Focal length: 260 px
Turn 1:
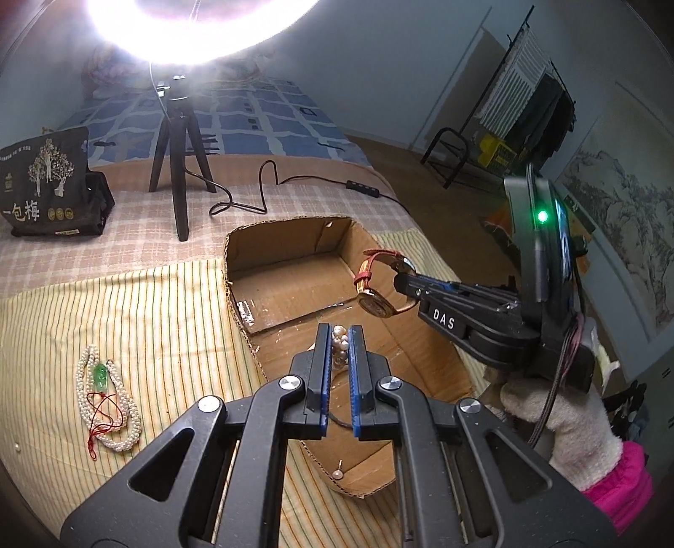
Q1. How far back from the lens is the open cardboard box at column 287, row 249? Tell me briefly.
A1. Roughly 30.1 centimeters from the viewpoint.

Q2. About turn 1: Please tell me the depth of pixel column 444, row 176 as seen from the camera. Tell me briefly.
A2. It's roughly 174.5 centimeters from the lens.

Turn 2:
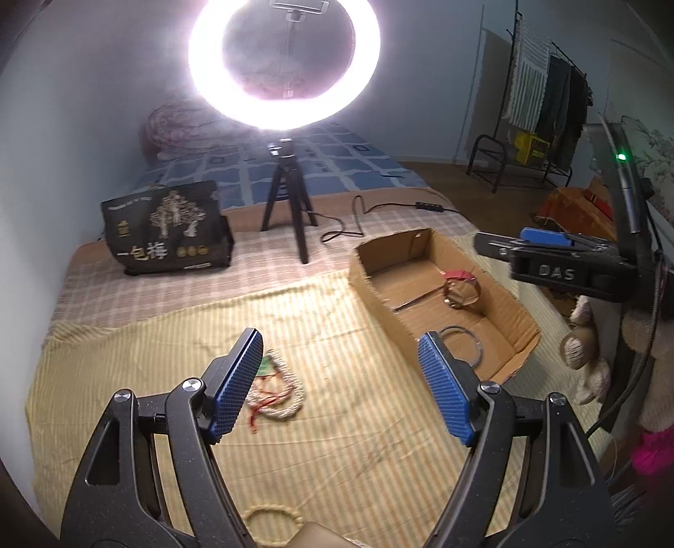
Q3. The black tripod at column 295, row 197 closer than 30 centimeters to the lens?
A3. No.

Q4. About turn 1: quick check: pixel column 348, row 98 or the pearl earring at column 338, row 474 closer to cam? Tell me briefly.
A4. Pretty sure it's the pearl earring at column 338, row 474.

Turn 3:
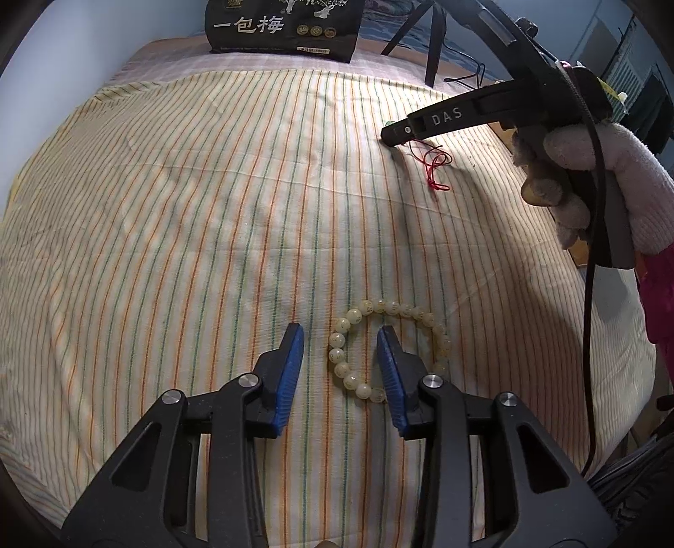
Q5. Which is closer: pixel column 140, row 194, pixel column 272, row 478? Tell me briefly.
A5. It's pixel column 272, row 478.

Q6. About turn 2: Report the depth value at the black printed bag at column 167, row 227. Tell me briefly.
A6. About 34.3 centimeters.

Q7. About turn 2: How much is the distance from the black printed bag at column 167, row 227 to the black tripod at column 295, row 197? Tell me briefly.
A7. My estimate is 21.5 centimeters.

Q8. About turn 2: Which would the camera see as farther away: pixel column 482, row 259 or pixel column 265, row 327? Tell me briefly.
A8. Pixel column 482, row 259 is more distant.

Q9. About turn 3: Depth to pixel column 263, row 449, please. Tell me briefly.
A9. Approximately 9.2 centimeters.

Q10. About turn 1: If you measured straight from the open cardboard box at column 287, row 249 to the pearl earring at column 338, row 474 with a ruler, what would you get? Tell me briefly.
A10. About 24.6 centimeters apart.

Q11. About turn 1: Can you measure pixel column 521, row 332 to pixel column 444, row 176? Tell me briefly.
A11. Just about 192.0 centimeters.

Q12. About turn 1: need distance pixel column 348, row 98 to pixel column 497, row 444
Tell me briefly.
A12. It's about 183.3 centimeters.

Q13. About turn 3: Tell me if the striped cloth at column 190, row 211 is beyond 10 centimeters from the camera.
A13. Yes.

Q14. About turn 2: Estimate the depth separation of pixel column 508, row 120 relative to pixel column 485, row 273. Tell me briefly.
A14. 102.1 centimeters, approximately.

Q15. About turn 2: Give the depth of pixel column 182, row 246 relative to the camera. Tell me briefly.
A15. Roughly 36.1 centimeters.

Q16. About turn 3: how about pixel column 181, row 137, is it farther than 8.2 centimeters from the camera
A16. Yes.

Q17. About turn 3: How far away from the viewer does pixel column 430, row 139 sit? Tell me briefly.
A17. That's 21.4 centimeters.

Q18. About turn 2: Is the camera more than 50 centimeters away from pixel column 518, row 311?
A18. No.

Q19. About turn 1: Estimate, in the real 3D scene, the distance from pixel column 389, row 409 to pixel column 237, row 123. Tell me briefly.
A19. Roughly 73.1 centimeters.

